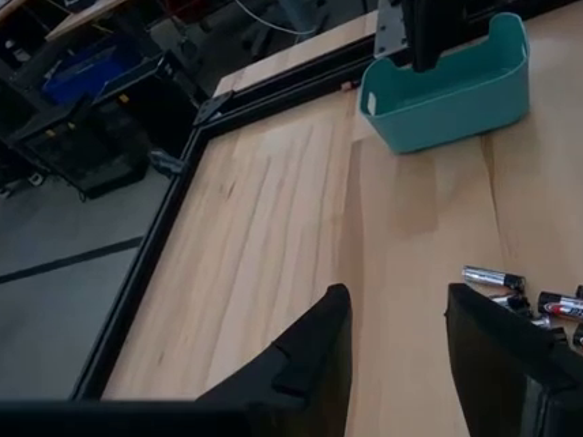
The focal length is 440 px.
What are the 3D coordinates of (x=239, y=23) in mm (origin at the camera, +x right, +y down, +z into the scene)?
(-406, -1558, 3646)

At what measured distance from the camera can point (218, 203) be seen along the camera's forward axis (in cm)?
56.0

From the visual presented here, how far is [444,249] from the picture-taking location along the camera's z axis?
33.6cm

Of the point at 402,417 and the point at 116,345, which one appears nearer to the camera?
the point at 402,417

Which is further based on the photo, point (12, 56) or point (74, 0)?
point (12, 56)

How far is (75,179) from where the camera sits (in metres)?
3.03

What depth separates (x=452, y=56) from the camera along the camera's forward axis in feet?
1.41

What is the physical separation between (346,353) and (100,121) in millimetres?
2885

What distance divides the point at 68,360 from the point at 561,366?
232.2cm

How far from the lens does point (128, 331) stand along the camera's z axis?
0.49 meters

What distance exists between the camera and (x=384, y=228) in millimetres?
386

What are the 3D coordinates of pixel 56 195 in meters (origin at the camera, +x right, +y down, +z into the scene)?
(-1.711, -0.167, 3.494)

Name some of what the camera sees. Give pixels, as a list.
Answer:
- teal bin (447, 86)

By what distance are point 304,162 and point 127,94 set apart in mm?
2172

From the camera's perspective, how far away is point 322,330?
0.259ft

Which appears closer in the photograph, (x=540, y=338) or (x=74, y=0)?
(x=540, y=338)

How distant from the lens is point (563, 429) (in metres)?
0.05

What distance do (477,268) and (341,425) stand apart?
25.3 centimetres
